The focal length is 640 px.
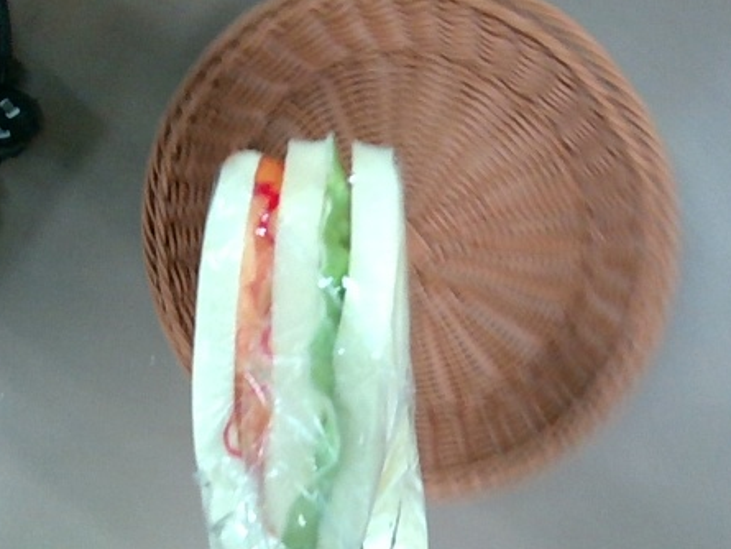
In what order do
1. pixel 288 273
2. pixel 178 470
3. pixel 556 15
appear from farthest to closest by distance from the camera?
pixel 178 470
pixel 556 15
pixel 288 273

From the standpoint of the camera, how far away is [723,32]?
34.2 centimetres

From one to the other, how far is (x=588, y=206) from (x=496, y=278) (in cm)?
6.7

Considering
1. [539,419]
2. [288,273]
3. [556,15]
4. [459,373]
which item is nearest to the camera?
[288,273]

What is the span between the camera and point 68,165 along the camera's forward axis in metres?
0.435

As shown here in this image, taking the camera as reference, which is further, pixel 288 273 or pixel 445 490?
pixel 445 490

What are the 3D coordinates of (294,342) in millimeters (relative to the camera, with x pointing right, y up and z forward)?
(-16, -15, 143)

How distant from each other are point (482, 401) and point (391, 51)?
0.215 m

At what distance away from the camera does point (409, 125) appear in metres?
0.373

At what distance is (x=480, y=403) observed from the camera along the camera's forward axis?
0.397 m

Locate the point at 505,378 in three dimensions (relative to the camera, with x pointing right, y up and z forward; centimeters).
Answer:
(8.8, -6.6, 39.4)

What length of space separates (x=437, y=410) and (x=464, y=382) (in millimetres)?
25

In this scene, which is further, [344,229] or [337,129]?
[337,129]

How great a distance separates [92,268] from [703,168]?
395mm

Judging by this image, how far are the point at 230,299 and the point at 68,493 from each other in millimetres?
437

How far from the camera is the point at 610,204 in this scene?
1.123 ft

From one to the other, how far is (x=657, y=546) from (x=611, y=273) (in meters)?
0.204

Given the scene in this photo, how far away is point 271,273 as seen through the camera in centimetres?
15.0

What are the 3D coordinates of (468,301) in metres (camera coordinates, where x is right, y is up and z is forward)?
(0.064, -0.017, 0.389)

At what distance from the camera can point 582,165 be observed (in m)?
0.353

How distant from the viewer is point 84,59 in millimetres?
417

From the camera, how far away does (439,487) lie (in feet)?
1.232

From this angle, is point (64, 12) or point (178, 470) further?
point (178, 470)
